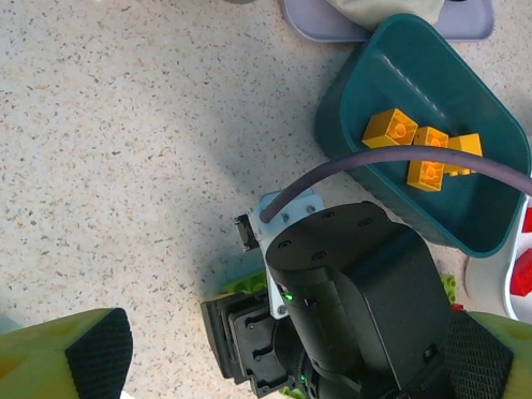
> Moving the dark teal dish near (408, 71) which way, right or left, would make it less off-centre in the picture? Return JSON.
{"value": "left"}
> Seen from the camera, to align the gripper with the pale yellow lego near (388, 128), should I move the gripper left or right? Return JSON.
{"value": "right"}
